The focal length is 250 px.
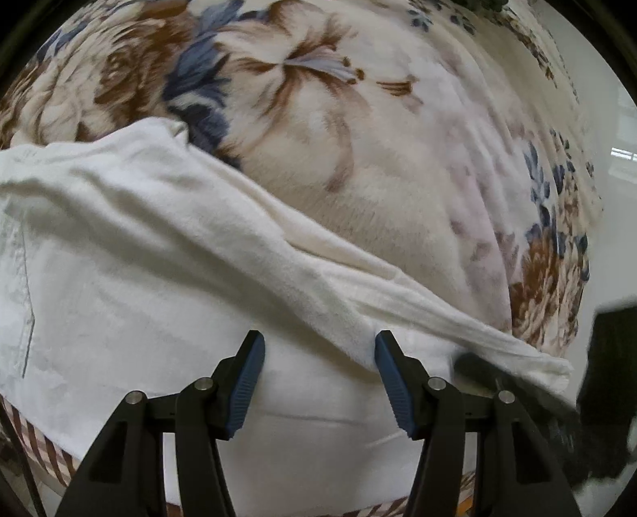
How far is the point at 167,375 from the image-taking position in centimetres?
9.9

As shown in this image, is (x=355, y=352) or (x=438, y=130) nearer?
(x=355, y=352)

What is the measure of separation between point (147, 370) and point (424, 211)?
18.3 cm

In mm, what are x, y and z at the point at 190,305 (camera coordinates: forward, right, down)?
(106, -60, 22)

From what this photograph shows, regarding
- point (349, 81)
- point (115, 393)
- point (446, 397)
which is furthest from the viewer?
point (349, 81)

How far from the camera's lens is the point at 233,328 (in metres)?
0.11

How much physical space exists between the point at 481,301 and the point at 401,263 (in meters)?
0.08

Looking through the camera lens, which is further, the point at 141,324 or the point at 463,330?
the point at 463,330

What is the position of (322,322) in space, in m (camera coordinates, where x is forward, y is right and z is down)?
(0.114, 0.002, 0.029)

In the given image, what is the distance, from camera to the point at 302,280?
110 mm

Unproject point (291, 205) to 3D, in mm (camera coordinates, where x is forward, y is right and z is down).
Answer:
(129, -14, -28)

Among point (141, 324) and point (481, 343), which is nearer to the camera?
point (141, 324)

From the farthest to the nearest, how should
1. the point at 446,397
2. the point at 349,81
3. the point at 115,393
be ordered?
1. the point at 349,81
2. the point at 115,393
3. the point at 446,397

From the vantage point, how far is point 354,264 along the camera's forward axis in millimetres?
125

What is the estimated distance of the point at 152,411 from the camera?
0.06m

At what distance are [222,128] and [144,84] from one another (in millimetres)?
69

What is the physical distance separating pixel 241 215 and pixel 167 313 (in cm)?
5.9

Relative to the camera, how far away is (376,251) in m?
0.14

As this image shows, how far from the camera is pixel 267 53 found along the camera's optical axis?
0.369 feet

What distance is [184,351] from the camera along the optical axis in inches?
4.00

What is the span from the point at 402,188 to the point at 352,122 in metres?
0.05

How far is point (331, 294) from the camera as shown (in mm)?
113

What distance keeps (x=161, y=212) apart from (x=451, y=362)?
18.5cm
